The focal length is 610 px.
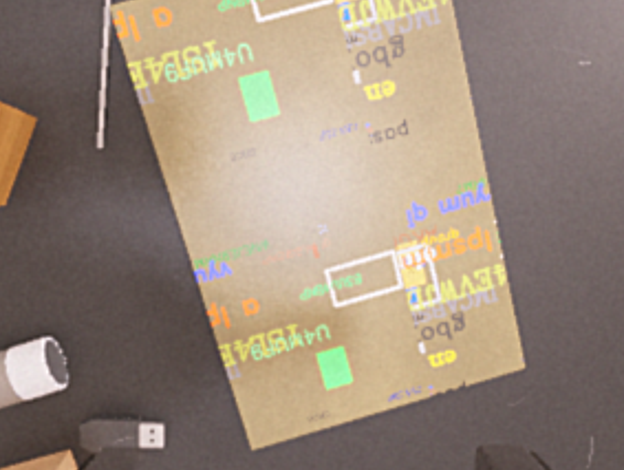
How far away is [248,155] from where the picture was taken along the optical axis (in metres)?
0.283

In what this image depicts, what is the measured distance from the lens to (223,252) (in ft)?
0.938

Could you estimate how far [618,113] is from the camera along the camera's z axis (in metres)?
0.322

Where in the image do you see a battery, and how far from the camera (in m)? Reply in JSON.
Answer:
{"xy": [3, 378], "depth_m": 0.274}

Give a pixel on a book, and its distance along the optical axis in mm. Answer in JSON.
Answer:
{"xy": [327, 179], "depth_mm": 288}

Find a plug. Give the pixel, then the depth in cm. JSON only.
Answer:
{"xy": [120, 431], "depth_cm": 29.8}

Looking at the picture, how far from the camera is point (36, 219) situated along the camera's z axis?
29.5cm

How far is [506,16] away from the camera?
1.021ft

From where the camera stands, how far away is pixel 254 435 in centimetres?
29.5

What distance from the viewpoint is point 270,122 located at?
28.3cm
